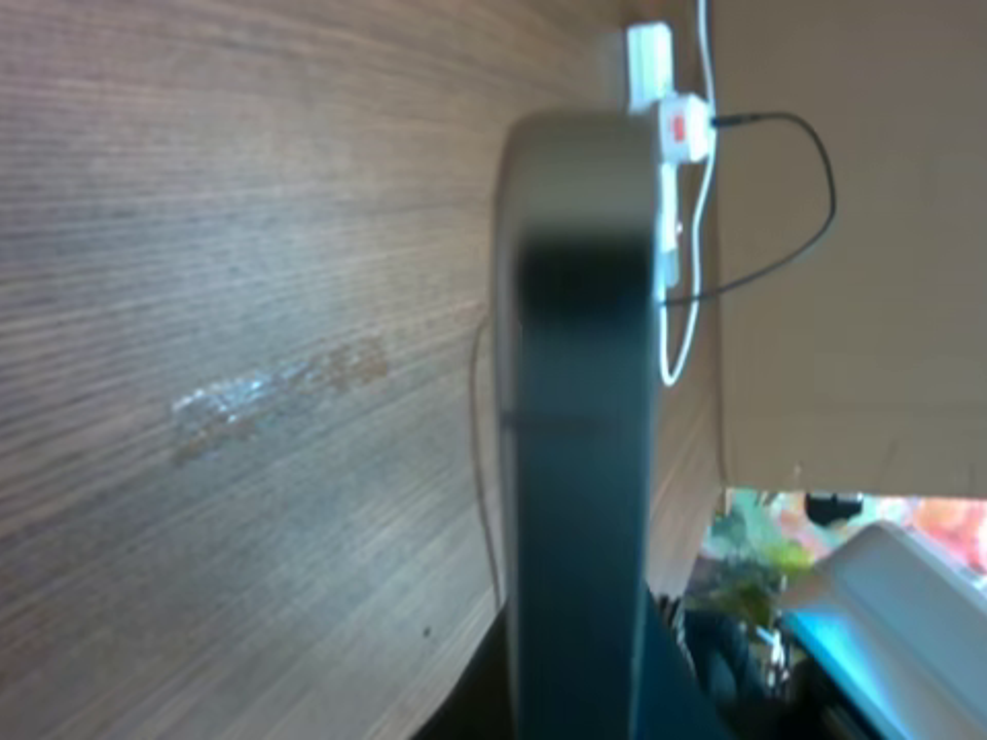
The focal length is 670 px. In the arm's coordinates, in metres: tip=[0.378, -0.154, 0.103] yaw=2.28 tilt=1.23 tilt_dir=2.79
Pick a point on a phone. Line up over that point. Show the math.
Phone: pixel (580, 414)
Spot straight below the gripper: (54, 529)
Offset right in the picture ≈ -0.042 m, ignoring height (the point only appears right of the landing spot because of the viewpoint)
Offset up in the picture ≈ 0.029 m
Picture right, in the arm's axes = (cos(yaw), sin(yaw)) = (cos(2.28), sin(2.28)) = (-0.651, 0.759)
Picture up, in the arm's axes = (-sin(yaw), cos(yaw)) = (-0.759, -0.651)
Move = offset right · picture right + offset up · picture up = -0.042 · (-0.651, 0.759) + 0.029 · (-0.759, -0.651) = (0.005, -0.051) m
New position = tip + move = (0.378, -0.154) + (0.005, -0.051) = (0.383, -0.205) m
Length of the move = √(0.005² + (-0.051)²) = 0.051 m
Lined up before the move (within 0.02 m)? 0.051 ≥ 0.02, so no
